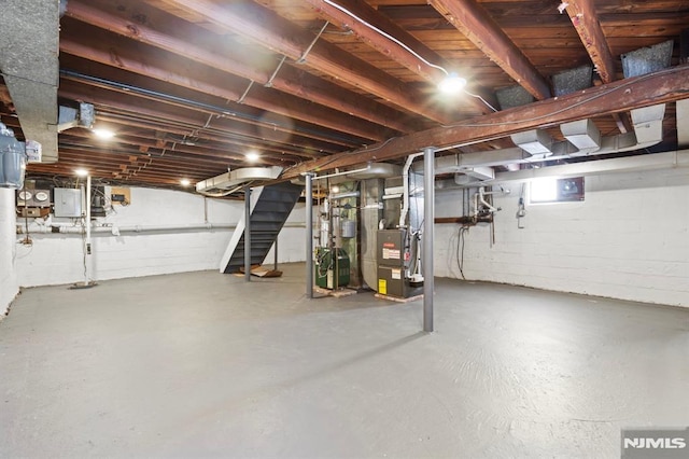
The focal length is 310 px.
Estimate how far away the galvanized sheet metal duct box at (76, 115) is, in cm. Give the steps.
Edges: (58, 117), (95, 117)
Actual size ≈ 30.4 cm
Apparent size = 95 − 58 = 37 px
Depth = focal length × actual size / apparent size = 310 × 30.4 / 37 = 254.7 cm
